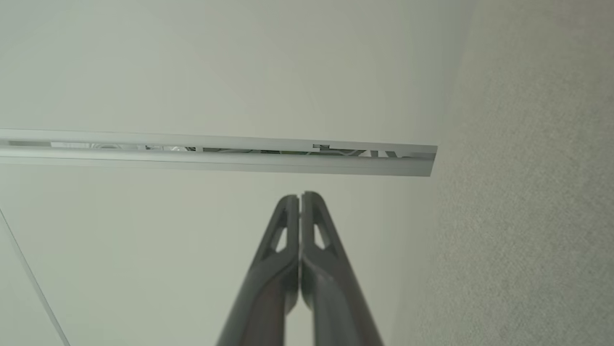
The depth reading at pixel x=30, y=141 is 72 cm.
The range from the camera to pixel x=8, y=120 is 70 cm.
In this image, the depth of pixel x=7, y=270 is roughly 89 cm.
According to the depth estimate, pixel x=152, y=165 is 74 cm from the camera.
